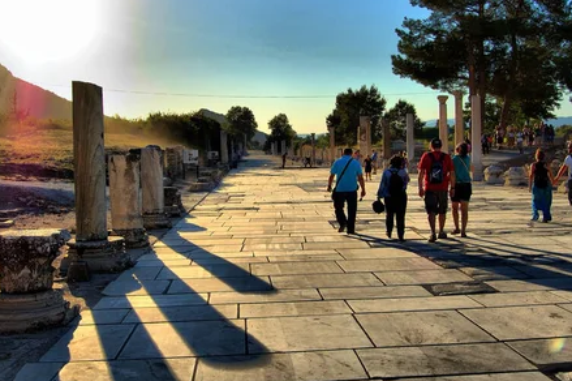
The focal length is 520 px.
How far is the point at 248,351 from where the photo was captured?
12.5 feet

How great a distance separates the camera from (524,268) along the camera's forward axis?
618cm

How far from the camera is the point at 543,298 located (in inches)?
195

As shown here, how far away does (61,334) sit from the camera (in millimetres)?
4370

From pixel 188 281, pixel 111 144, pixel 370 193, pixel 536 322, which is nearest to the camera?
pixel 536 322

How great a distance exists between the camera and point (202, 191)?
19671mm

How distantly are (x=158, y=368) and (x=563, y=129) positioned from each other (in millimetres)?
72512

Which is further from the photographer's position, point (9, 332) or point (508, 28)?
point (508, 28)

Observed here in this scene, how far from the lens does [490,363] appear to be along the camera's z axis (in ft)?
11.6

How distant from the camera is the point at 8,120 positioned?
1375 inches

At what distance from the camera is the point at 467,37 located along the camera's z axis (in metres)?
35.4

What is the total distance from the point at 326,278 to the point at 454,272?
4.95 ft

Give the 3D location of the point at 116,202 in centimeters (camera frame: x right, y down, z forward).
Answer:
(-266, 19, 824)

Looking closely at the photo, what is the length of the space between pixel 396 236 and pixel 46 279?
5.69 meters

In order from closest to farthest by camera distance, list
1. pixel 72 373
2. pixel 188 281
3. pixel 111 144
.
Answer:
pixel 72 373 → pixel 188 281 → pixel 111 144

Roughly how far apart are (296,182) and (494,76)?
20685 millimetres

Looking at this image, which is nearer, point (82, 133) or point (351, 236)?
point (82, 133)

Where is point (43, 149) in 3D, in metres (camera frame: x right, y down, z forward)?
(-10.40, -1.77, 22.43)

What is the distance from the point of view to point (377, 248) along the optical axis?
768 cm

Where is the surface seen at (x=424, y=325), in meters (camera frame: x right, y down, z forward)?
(1.13, 1.10, 4.29)

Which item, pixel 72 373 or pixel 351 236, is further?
pixel 351 236

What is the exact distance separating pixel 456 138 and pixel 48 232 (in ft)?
80.9

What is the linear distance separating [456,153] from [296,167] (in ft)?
121
